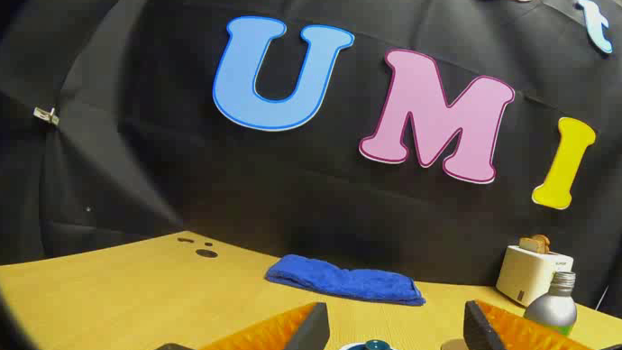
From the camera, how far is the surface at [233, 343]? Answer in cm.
Around 10.2cm.
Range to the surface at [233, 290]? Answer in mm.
Around 515mm.
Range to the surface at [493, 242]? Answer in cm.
Around 68.8cm.
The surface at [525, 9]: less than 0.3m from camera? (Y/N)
N.
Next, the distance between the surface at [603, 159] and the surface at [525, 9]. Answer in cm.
Around 63.9cm.
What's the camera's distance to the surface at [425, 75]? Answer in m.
Around 0.676m.
